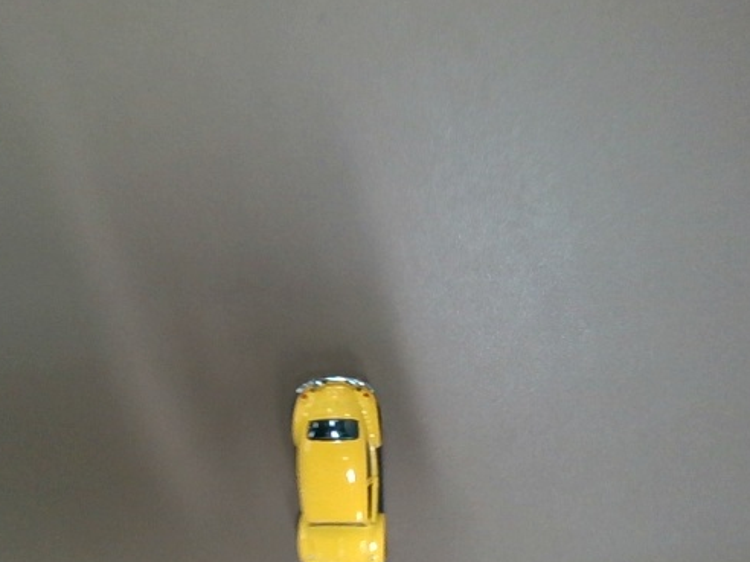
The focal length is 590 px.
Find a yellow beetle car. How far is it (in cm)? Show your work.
Position in the image: (337, 436)
Edge pixels: (297, 476), (380, 473)
Apparent size = √((380 − 297)² + (476 − 473)²) = 83 px
True size ≈ 4.2 cm
Distance = focal length × true size ÷ apparent size = 590 × 4.2 ÷ 83 = 29.9 cm
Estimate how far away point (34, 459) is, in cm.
35.4
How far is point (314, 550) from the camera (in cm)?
31.1
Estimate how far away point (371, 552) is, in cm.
31.1
